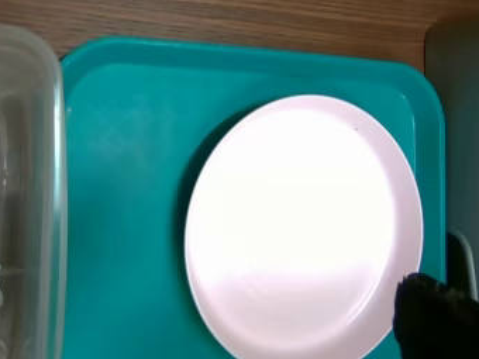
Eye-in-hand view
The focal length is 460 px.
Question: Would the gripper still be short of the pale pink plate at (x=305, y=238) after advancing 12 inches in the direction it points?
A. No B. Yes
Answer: A. No

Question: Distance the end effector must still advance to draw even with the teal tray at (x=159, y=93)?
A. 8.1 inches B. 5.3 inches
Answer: A. 8.1 inches

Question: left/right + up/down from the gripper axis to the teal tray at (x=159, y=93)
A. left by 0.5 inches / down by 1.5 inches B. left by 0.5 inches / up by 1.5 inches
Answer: A. left by 0.5 inches / down by 1.5 inches

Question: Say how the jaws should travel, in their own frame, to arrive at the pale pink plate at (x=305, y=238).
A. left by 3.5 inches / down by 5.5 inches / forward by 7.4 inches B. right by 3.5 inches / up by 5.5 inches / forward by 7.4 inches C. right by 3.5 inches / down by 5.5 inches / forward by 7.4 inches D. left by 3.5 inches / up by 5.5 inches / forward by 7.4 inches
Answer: C. right by 3.5 inches / down by 5.5 inches / forward by 7.4 inches

